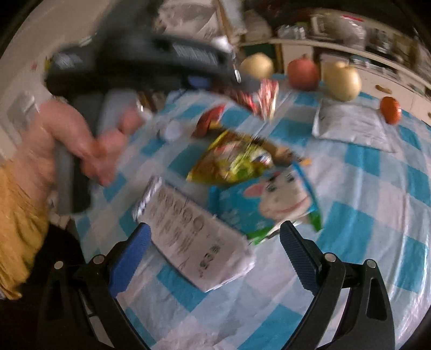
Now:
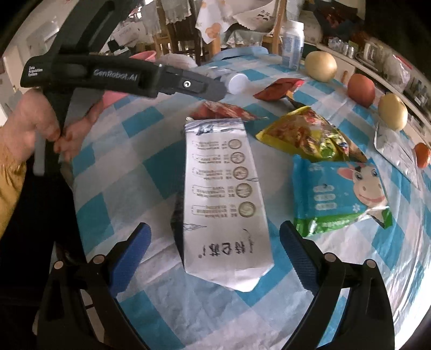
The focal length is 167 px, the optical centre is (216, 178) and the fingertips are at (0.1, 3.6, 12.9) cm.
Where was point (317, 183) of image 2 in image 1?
[224, 210]
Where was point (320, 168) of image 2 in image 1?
[228, 195]
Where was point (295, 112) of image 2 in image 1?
[213, 145]
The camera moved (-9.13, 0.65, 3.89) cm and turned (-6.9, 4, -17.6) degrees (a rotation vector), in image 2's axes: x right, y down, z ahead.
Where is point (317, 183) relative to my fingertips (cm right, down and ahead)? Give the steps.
Match in image 1: (224, 210)
Lens distortion: too large to triangulate
Depth by eye ≈ 11.6 cm
Right of the camera ≈ 8.1 cm
Down from the camera ≈ 0.4 cm
Offset = (right, down, depth) - fingertips = (8.1, 0.4, 11.6) - (0.1, 3.6, 12.9) = (8.0, -3.2, -1.3) cm
If I closed now, would that point be between the fingertips? no
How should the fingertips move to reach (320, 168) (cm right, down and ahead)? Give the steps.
Match in image 1: (228, 195)
Lens distortion: too large to triangulate
Depth by eye ≈ 12.2 cm
Right of the camera ≈ 8.8 cm
Down from the camera ≈ -0.9 cm
Offset = (right, down, depth) - fingertips = (8.8, -0.9, 12.2) - (0.1, 3.6, 12.9) = (8.7, -4.5, -0.7) cm
If I closed now, would that point be between the fingertips? no
